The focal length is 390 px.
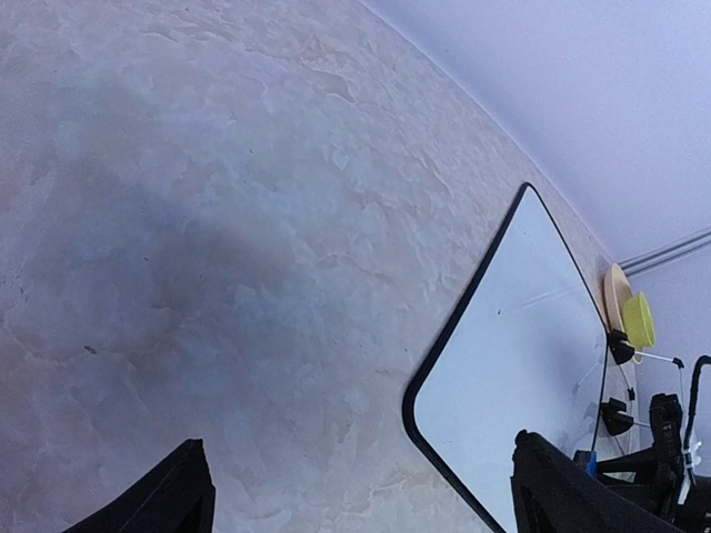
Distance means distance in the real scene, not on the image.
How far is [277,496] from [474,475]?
15.9 cm

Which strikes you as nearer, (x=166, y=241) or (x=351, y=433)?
(x=166, y=241)

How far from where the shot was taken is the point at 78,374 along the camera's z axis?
0.420 ft

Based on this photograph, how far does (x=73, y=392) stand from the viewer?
124 mm

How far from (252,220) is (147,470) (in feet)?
0.45

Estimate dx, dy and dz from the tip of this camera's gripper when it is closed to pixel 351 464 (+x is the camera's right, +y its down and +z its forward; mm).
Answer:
(-4, 57, 101)

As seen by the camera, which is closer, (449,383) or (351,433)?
(351,433)

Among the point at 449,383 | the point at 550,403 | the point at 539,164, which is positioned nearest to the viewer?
the point at 449,383

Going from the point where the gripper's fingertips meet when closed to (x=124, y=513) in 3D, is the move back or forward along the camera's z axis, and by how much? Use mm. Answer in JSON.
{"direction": "back", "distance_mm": 38}

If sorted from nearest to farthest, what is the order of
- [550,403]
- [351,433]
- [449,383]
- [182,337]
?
1. [182,337]
2. [351,433]
3. [449,383]
4. [550,403]

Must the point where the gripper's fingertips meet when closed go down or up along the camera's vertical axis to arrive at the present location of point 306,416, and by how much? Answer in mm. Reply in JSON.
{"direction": "down", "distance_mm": 26}

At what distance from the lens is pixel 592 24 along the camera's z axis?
1.262ft

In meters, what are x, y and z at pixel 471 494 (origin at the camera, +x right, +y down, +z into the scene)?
(0.083, 0.165, 0.244)

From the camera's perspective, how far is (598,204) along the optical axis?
2.194ft

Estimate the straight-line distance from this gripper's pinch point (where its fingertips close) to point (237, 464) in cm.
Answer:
9.4

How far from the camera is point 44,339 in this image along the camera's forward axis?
0.403ft

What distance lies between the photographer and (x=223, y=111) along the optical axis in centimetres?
21.9

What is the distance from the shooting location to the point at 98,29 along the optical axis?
0.17m

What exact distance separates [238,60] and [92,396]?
0.23 m

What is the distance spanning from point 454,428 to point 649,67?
1.840 ft

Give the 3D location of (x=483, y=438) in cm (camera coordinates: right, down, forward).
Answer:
(9.7, 13.0, 27.1)

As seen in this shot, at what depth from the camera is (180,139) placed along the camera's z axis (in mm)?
194

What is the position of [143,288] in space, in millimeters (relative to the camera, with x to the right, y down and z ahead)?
(-96, 9, 159)

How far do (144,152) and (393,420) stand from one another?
20.7 cm

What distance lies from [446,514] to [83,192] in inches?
11.22

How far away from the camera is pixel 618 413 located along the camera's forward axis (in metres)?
0.44

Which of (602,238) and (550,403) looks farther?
(602,238)
